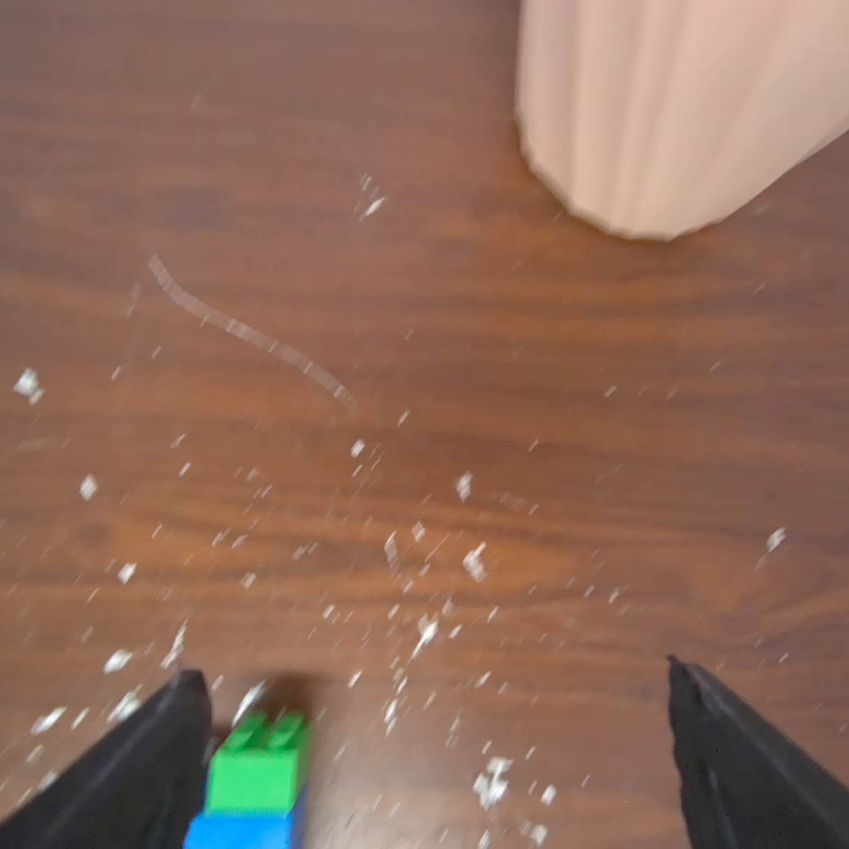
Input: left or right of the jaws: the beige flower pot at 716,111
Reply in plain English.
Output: To reach the beige flower pot at 716,111, the hand has to go right.
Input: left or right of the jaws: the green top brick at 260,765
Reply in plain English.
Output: To reach the green top brick at 260,765, the hand has to go left.
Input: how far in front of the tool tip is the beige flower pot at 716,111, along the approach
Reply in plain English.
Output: Moving straight along its axis, the tool tip reaches the level of the beige flower pot at 716,111 after 15.9cm.
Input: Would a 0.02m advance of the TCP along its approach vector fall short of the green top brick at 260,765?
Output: yes
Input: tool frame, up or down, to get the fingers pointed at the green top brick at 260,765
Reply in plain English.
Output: In the gripper's own frame, the vertical direction toward the green top brick at 260,765 is down.
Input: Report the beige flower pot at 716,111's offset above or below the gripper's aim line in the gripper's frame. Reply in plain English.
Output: The gripper's vertical error to the beige flower pot at 716,111, expressed in its own frame, is 10.9cm up.
